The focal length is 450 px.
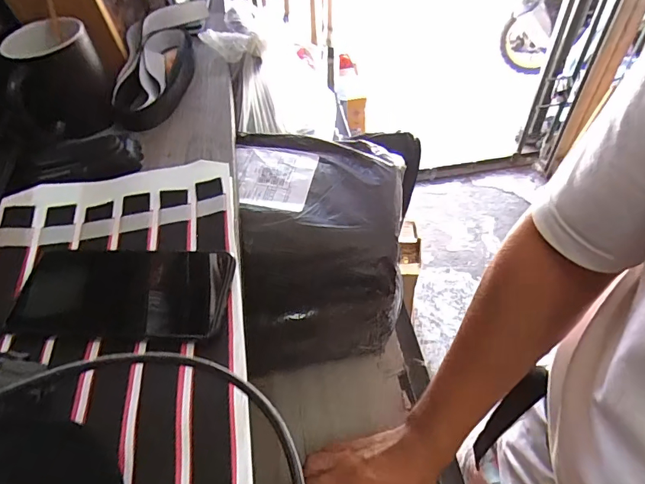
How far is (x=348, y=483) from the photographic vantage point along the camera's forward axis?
447mm

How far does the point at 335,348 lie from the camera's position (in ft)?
1.921

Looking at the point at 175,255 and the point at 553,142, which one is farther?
the point at 553,142

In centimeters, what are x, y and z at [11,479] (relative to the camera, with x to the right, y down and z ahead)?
(-16.6, 12.7, 24.0)

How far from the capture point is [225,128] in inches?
19.57

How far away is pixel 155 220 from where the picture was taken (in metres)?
0.401

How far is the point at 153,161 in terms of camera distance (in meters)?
0.475

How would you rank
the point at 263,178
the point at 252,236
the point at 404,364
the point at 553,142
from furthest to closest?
the point at 553,142, the point at 404,364, the point at 263,178, the point at 252,236

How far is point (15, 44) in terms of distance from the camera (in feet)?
1.482

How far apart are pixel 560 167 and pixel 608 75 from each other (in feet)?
1.231

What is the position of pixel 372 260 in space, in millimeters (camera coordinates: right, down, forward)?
(48, 17, 429)

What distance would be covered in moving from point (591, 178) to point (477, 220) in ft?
5.181

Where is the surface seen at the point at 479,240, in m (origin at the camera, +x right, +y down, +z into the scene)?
(0.614, -0.006, 1.764)

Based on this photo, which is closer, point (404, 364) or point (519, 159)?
point (404, 364)

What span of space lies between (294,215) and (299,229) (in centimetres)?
1.8

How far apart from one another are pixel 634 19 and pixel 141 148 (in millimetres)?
1598

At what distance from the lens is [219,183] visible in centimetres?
41.7

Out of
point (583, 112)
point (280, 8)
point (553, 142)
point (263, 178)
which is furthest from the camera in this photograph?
point (553, 142)

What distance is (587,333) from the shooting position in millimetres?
369

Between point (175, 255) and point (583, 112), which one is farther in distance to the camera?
point (583, 112)

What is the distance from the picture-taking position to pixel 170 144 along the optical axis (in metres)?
0.482

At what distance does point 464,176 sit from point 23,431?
1930 mm

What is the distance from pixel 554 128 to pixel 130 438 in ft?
6.603
